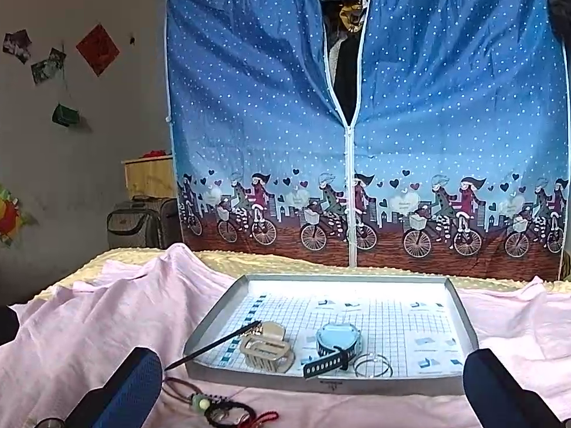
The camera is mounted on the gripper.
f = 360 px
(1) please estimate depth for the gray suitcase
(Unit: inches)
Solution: 56.3
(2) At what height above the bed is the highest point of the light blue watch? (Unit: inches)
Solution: 1.6
